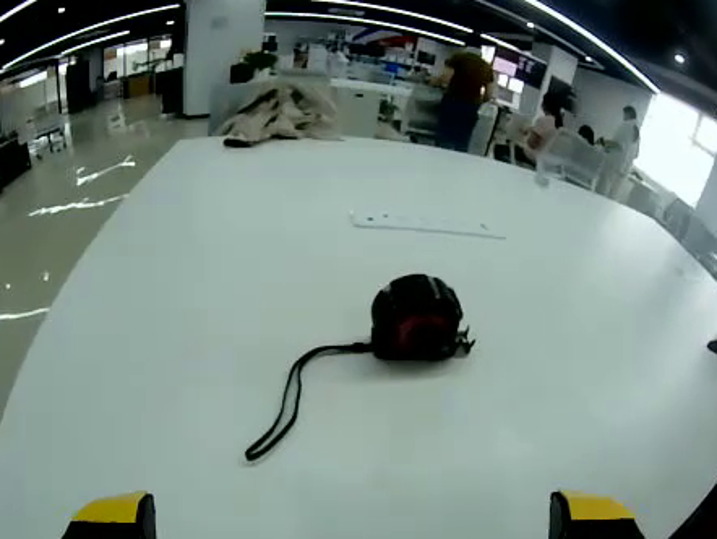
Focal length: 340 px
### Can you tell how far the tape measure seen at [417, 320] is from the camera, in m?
Somewhere near 0.308 m.

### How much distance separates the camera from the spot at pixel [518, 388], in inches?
The spot at pixel [518, 388] sits about 12.9 in away.

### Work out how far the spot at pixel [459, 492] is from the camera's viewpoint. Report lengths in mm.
Roughly 230 mm.

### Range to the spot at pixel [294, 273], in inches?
Its depth is about 17.2 in.

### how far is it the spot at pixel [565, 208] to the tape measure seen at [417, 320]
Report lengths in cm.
Approximately 88.4 cm.

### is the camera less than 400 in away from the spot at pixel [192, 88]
yes

